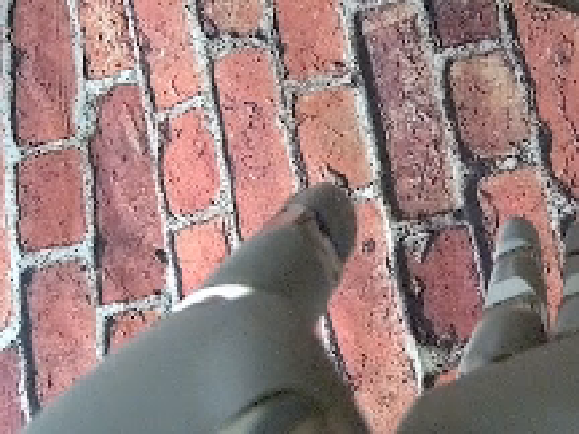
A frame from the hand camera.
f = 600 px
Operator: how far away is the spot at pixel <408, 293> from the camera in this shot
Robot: 483 mm
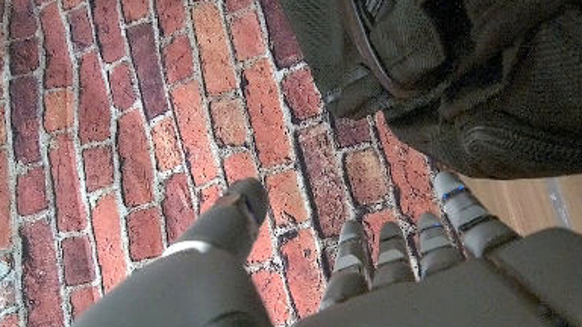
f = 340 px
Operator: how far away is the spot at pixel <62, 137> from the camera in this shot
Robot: 730 mm
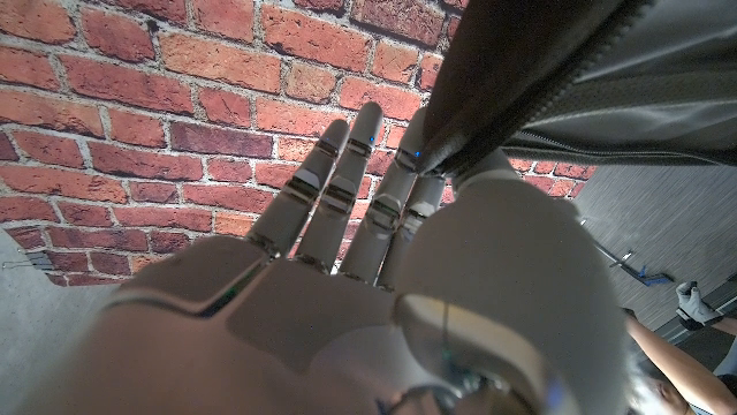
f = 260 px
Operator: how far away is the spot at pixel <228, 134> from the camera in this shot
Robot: 514 mm
